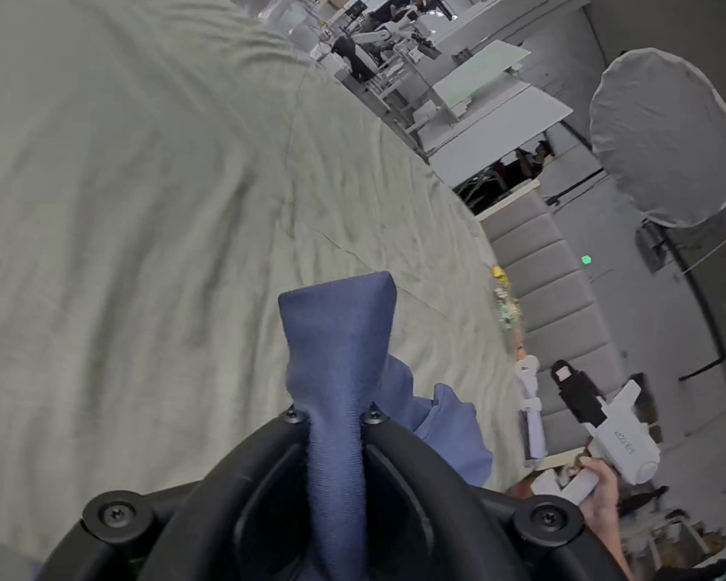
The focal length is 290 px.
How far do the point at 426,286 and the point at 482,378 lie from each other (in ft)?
0.85

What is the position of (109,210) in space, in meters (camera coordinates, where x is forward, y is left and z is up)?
(0.170, 0.205, 0.063)

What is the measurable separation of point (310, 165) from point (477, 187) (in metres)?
4.25

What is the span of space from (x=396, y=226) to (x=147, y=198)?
0.47 meters

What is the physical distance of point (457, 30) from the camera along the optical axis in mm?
3720

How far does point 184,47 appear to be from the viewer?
0.30 m

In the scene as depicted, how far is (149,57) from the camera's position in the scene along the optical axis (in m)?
0.24

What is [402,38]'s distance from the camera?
2800mm

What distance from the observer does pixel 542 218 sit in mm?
1147

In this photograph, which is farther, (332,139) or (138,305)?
(332,139)

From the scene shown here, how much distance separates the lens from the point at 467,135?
3104mm

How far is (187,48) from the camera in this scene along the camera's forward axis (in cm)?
30.7

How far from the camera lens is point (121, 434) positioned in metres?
0.13

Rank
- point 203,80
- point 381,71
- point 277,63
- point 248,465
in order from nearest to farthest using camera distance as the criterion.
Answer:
point 248,465, point 203,80, point 277,63, point 381,71

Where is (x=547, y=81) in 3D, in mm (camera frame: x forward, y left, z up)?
(4864, -4550, 4778)

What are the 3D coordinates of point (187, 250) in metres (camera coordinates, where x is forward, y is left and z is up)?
(0.221, 0.152, 0.033)

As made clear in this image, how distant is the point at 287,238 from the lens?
0.33 m

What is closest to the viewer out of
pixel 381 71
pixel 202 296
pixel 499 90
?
pixel 202 296

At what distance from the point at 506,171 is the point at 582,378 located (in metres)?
4.18

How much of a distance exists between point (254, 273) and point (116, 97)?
26.4cm

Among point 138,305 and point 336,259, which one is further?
point 336,259

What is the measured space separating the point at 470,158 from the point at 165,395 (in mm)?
3380

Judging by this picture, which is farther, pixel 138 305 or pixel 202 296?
pixel 202 296
